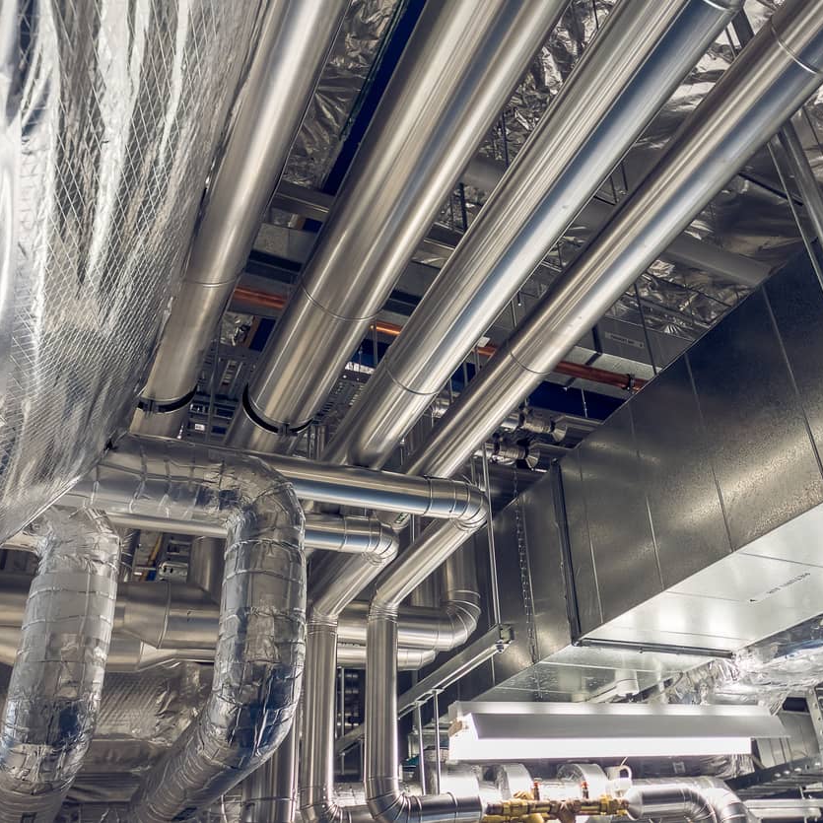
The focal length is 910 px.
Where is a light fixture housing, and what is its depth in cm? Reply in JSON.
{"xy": [603, 731], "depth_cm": 324.1}
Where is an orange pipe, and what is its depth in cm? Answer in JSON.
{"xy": [482, 349], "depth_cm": 391.4}
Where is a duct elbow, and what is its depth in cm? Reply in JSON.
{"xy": [241, 654], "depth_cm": 259.5}
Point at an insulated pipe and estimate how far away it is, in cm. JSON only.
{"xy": [192, 621], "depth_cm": 364.5}
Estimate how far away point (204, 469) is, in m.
2.645
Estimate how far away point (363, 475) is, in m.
2.961
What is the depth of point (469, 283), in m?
2.375
